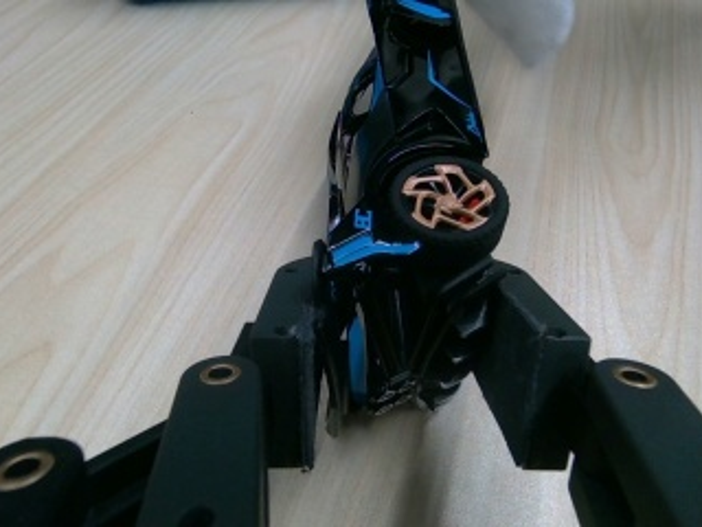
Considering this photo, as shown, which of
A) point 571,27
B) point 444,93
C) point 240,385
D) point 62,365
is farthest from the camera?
point 571,27

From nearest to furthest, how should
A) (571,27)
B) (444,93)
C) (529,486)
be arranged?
(444,93)
(529,486)
(571,27)

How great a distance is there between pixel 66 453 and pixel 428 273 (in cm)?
5.7

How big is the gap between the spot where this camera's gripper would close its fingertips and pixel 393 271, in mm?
32

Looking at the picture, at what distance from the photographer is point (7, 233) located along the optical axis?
0.554 ft

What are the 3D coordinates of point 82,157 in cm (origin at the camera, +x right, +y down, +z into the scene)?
(-10.9, -4.3, 19.3)

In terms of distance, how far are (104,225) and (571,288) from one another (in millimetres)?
162

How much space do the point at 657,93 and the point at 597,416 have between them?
209 millimetres

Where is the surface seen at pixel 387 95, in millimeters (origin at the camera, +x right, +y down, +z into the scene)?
(7, -34, 97)

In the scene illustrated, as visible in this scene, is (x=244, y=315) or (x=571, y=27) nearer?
(x=244, y=315)

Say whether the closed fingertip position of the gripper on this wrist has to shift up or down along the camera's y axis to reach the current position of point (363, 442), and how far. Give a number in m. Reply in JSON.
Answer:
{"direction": "down", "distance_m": 0.039}

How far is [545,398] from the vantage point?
0.072 metres

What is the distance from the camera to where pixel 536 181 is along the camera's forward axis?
0.181 meters

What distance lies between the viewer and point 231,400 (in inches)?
2.46

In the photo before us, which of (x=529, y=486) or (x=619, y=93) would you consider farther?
(x=619, y=93)

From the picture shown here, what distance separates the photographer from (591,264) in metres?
0.157

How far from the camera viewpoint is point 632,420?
0.058 meters

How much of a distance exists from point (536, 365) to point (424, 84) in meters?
0.058

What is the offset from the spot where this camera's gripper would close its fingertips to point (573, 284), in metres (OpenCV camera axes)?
(0.061, -0.001, 0.039)

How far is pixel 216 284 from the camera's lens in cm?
15.5

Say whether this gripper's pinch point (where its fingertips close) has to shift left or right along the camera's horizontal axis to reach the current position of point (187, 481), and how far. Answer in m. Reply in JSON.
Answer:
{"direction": "left", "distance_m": 0.028}

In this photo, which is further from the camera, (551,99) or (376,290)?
(551,99)

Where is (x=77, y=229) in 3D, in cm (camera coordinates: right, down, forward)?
(-9.7, -1.2, 16.9)

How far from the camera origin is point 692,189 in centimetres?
17.8

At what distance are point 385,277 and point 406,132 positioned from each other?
0.028 metres

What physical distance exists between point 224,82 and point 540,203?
15.1 centimetres

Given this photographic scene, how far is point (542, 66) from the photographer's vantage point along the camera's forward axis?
0.750 ft
